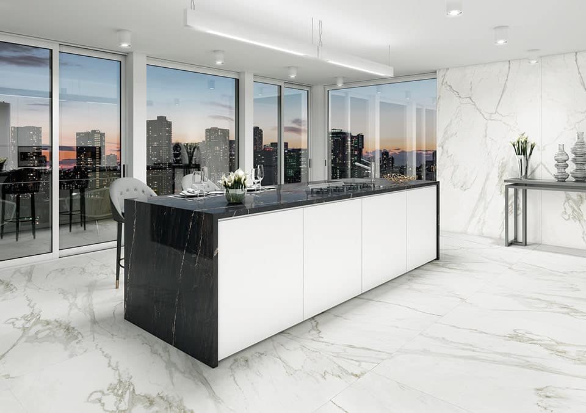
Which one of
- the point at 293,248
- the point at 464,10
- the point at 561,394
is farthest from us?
the point at 464,10

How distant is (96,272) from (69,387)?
2.38 m

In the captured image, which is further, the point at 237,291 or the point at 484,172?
the point at 484,172

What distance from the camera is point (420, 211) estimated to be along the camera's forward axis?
4477 millimetres

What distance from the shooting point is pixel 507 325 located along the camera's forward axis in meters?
3.01

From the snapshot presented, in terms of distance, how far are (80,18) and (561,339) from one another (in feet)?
15.8

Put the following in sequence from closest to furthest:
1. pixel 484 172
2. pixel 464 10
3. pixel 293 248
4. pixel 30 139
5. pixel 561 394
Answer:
pixel 561 394 < pixel 293 248 < pixel 464 10 < pixel 30 139 < pixel 484 172

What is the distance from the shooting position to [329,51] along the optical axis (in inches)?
170

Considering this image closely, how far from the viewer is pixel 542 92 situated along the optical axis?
5.74m

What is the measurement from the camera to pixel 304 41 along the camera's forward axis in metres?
4.95

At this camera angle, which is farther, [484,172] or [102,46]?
[484,172]

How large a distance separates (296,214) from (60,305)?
210 centimetres

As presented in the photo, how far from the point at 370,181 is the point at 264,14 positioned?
6.62 feet

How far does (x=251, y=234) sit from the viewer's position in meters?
2.59

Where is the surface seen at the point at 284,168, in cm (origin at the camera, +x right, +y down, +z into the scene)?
(-17, -73, 817)

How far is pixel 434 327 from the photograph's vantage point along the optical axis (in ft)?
9.80

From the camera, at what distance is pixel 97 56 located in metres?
5.32

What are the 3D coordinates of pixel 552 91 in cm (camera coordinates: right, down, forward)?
(345, -152, 566)

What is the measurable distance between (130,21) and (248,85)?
2.91 metres

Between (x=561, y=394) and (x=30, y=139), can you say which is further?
(x=30, y=139)

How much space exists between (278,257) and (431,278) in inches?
81.1

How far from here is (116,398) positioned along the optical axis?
6.89 ft

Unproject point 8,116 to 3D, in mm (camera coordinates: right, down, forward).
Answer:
(-3080, -976, 4621)
